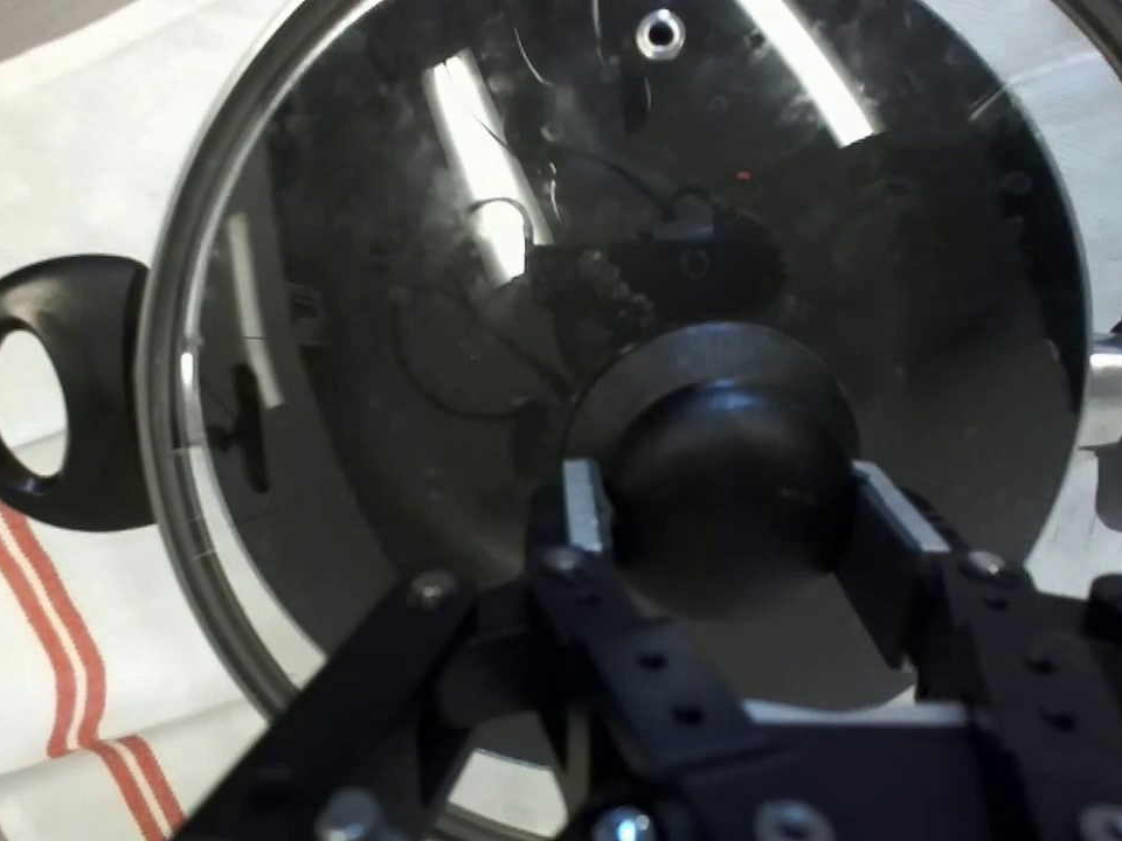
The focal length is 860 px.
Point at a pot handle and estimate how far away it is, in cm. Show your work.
Location: (66, 299)
Edge pixels: (41, 263), (48, 523)
Size in pixels = √((48 - 41)² + (523 - 263)²) = 260 px
Real size ≈ 7.4 cm
Depth = focal length · real size / size in pixels = 860 · 7.4 / 260 = 24.5 cm
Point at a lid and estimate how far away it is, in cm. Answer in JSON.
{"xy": [512, 182], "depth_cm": 19.0}
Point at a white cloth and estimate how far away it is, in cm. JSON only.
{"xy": [85, 720], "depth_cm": 37.7}
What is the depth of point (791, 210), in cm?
19.2
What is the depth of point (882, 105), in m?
0.19
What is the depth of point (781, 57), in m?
0.18
